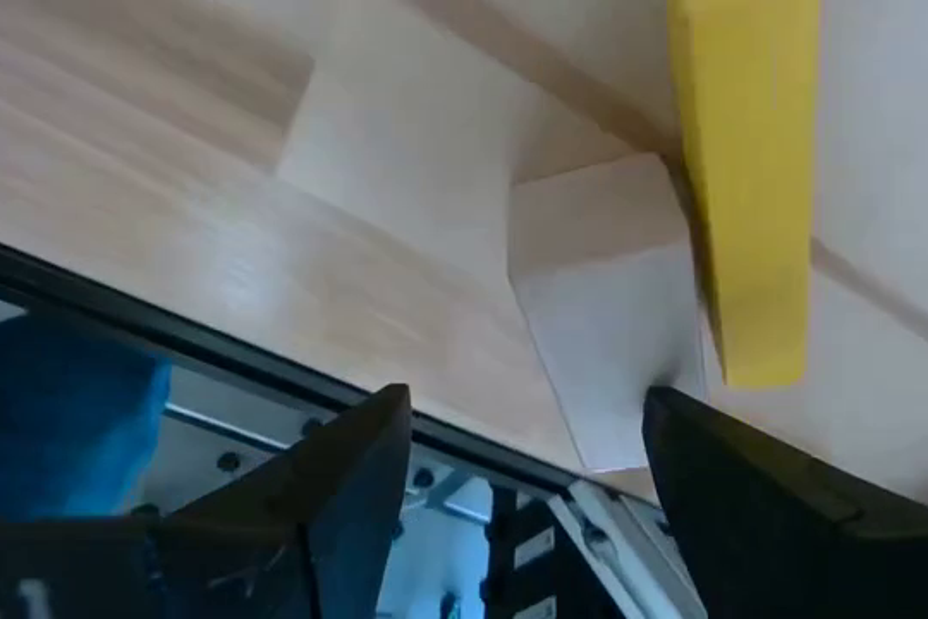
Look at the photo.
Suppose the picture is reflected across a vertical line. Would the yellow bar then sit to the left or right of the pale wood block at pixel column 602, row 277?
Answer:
left
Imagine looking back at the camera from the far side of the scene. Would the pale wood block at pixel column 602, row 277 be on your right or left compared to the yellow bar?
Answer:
right
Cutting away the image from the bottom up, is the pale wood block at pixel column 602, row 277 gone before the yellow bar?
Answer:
yes
